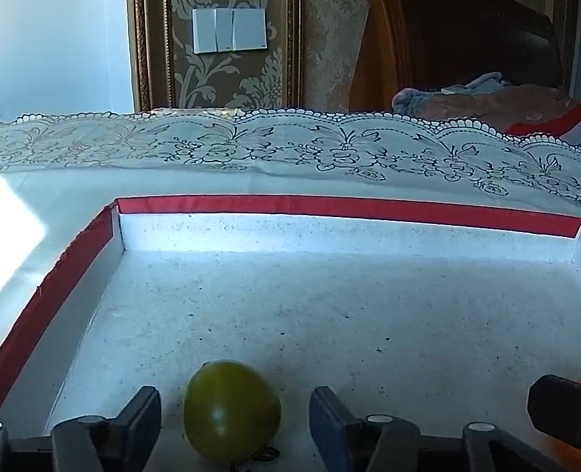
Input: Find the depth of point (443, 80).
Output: ~1288 mm
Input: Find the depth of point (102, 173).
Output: ~380 mm
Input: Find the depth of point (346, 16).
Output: ~1128 mm
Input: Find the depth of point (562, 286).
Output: ~259 mm
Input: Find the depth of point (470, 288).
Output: ~250 mm
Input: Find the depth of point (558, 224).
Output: ~278 mm
